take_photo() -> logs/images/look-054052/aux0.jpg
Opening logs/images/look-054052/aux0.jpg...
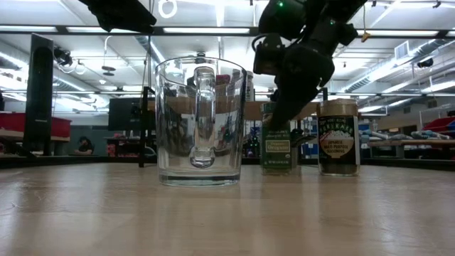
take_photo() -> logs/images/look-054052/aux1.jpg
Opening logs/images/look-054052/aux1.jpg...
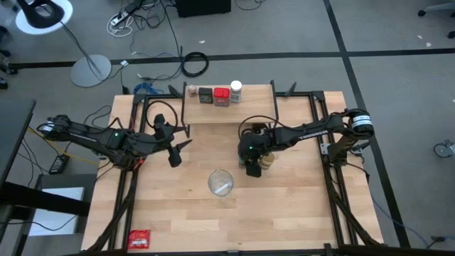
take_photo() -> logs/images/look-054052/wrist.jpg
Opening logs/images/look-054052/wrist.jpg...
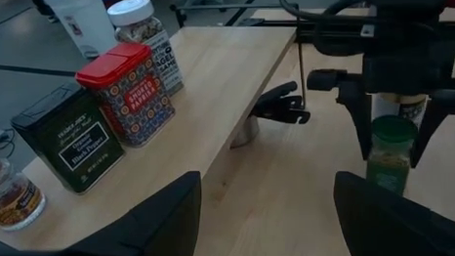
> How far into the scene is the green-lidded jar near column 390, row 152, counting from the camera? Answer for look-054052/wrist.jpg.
0.332 m
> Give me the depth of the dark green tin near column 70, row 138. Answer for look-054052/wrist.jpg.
0.266 m
